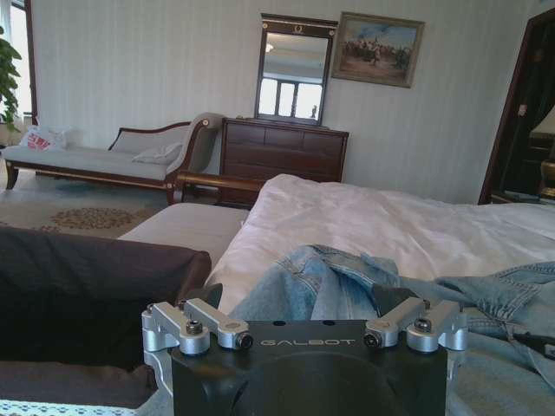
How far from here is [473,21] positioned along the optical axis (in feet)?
10.74

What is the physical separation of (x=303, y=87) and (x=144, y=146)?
1.73 m

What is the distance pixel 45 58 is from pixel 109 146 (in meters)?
1.05

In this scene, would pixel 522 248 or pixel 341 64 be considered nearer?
pixel 522 248

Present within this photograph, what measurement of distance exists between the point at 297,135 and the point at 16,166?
8.328ft

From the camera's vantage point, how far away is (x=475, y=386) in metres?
0.41

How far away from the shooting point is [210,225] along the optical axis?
140.7cm

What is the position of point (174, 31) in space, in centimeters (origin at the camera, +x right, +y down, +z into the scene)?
(-103.3, -180.6, 339.0)

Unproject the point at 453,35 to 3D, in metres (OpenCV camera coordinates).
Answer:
(1.714, -1.735, 3.311)

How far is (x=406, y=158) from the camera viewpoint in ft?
11.86

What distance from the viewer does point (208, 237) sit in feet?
4.19

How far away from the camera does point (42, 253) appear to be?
584 millimetres

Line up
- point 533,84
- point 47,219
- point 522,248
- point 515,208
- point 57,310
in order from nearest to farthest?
point 57,310
point 522,248
point 515,208
point 47,219
point 533,84

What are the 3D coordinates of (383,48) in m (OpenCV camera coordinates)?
(1.040, -1.626, 3.358)

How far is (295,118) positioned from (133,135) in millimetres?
1689

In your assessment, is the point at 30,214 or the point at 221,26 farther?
the point at 221,26

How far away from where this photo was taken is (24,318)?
55.7 cm

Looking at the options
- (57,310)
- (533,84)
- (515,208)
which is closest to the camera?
(57,310)

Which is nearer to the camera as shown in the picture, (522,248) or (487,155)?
(522,248)

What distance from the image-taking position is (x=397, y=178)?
3.67 metres

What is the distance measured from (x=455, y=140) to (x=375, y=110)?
35.77 inches

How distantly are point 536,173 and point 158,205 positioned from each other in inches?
145.45

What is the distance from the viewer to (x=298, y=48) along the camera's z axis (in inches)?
132.47
